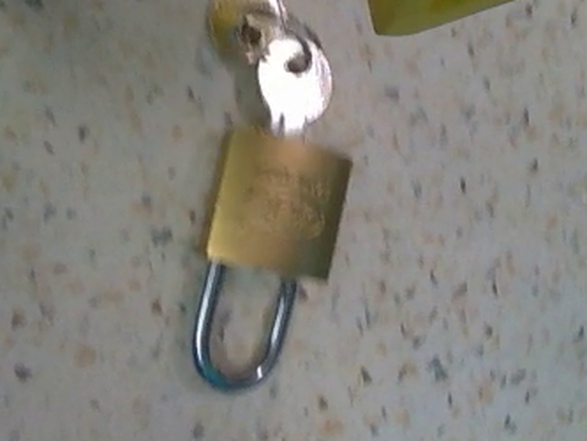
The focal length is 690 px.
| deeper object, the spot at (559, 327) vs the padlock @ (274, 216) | the spot at (559, 327) |
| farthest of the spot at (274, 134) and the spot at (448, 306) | the spot at (448, 306) |
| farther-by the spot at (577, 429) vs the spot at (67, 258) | 5.2 cm |
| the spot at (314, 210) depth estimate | 13.0 cm |
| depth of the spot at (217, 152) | 13.1 cm |
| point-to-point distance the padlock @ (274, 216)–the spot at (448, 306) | 5.0 cm |
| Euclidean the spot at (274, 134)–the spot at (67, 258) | 4.3 cm |
